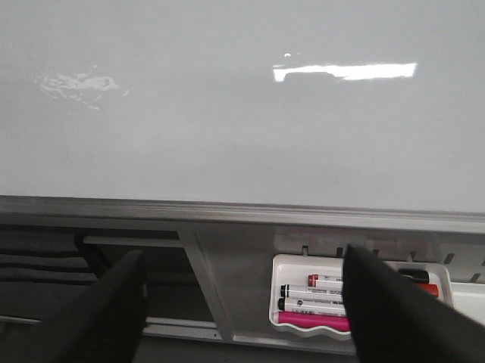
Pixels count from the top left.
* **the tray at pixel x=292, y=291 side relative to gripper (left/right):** right
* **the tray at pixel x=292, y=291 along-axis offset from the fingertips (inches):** 10
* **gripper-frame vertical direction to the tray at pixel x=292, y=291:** down
